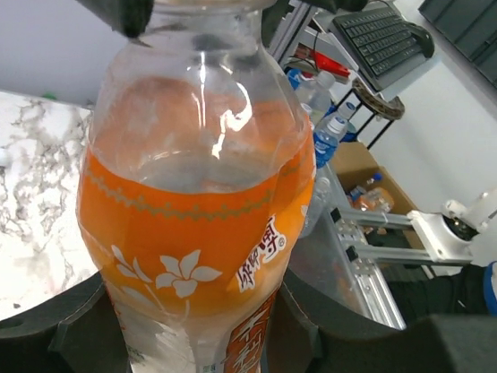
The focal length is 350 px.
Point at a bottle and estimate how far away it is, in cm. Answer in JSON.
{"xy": [195, 186], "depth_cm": 6.8}
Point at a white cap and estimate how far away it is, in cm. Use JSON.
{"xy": [326, 79], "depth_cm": 80.4}
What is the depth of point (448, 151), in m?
2.021
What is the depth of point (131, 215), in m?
0.070
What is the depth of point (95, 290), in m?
0.099
